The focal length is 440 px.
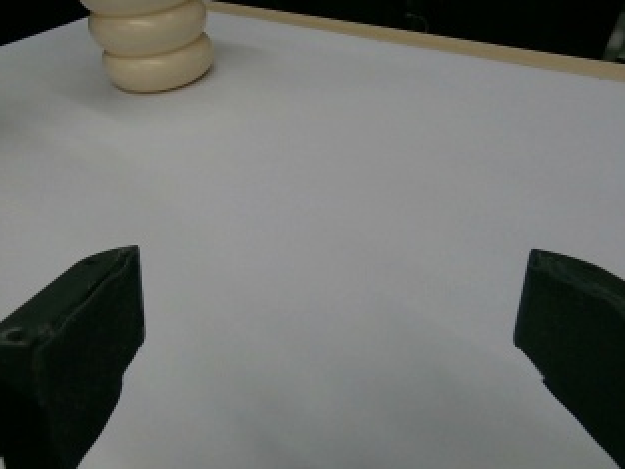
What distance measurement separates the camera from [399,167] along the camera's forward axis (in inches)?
10.93

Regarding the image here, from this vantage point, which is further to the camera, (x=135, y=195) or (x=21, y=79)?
(x=21, y=79)

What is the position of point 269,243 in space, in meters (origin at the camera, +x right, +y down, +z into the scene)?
(-0.023, 0.005, 0.231)

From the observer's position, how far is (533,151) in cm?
28.5

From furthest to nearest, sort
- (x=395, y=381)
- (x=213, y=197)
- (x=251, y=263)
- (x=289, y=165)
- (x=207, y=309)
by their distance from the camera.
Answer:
(x=289, y=165) → (x=213, y=197) → (x=251, y=263) → (x=207, y=309) → (x=395, y=381)

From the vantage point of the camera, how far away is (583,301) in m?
0.08

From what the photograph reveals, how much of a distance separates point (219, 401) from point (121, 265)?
0.365ft

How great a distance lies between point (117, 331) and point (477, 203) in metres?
0.22

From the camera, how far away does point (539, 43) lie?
144.6cm

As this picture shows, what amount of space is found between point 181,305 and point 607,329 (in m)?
0.17

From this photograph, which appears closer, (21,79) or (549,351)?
(549,351)

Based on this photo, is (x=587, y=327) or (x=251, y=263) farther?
(x=251, y=263)

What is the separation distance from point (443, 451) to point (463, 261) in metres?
0.09

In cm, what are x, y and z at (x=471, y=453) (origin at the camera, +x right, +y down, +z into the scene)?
(5.4, 7.5, 15.1)

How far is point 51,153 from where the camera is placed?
0.31m

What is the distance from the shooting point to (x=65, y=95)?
387 mm

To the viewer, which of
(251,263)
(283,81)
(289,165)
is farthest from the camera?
(283,81)

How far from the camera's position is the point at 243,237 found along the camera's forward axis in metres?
0.23

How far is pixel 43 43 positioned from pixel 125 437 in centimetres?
53.0

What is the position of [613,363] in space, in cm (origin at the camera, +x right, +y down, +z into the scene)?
(4.7, 2.0, 7.1)

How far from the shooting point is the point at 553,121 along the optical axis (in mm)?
311

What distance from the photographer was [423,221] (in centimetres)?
23.9

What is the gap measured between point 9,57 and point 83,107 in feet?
0.66
